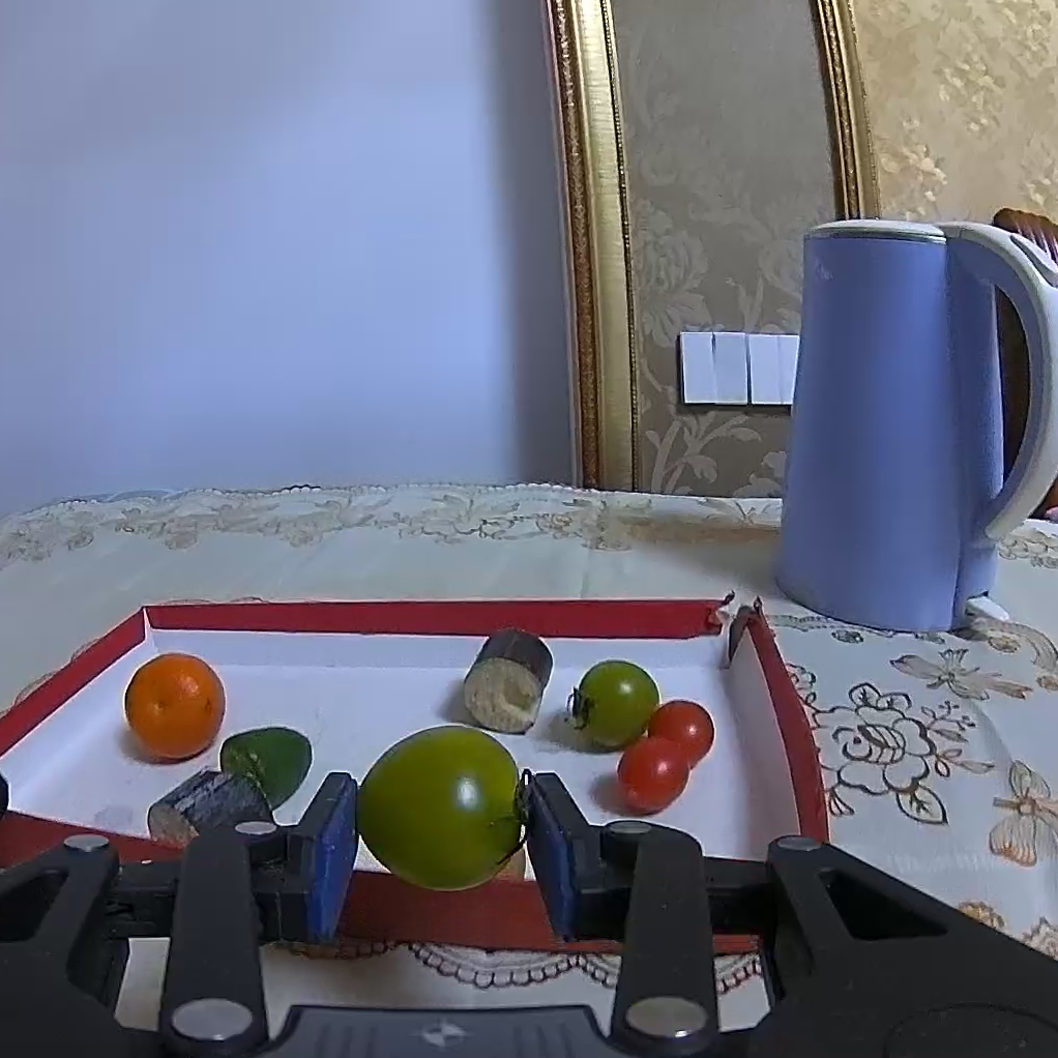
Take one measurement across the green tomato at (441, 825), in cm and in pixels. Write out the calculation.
Real size: about 3.1 cm
Edges: (441, 726), (441, 891)
Apparent size = 891 - 726 = 165 px
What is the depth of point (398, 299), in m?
1.000
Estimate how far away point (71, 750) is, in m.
0.339
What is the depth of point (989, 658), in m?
0.351
